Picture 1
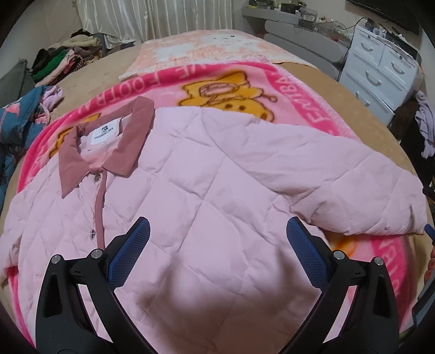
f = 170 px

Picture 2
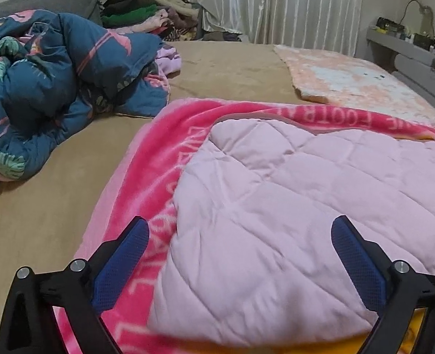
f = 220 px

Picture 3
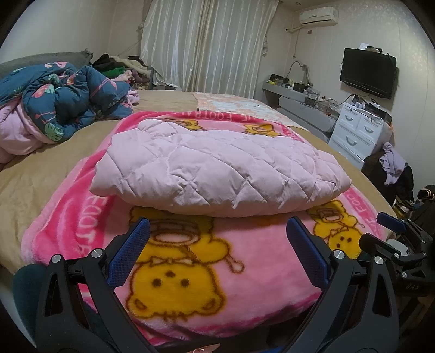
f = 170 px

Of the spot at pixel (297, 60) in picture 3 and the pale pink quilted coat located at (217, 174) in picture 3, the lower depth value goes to the pale pink quilted coat located at (217, 174) in picture 3.
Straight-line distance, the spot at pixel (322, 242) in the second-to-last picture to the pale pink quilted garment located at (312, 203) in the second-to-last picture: 1.9 inches.
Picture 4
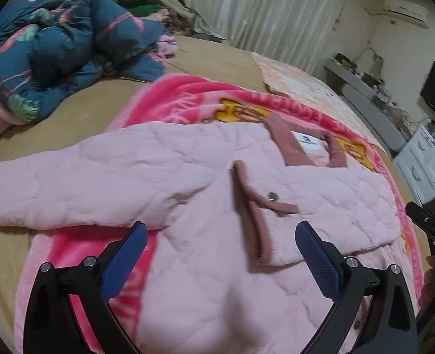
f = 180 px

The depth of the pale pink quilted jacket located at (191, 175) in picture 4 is 9.5 inches.
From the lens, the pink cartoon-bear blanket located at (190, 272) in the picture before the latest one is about 9.1 inches away.
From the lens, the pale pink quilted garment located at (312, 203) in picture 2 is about 8.0 inches away.
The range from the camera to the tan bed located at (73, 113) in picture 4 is 13.4 inches.
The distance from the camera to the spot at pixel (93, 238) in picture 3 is 8.6 inches.
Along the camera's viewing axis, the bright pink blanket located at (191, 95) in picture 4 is 17.2 inches out.
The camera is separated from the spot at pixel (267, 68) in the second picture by 34.2 inches.
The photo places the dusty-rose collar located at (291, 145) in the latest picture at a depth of 13.6 inches.
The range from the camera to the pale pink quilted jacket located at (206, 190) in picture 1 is 7.6 inches.
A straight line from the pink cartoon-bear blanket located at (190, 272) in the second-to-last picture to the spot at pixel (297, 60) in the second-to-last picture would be 131.3 inches long.
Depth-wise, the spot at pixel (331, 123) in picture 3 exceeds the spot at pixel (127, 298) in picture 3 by 50.1 inches.
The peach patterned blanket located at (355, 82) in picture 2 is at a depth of 30.9 inches.
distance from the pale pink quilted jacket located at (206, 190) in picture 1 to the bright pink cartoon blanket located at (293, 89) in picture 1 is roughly 13.6 inches
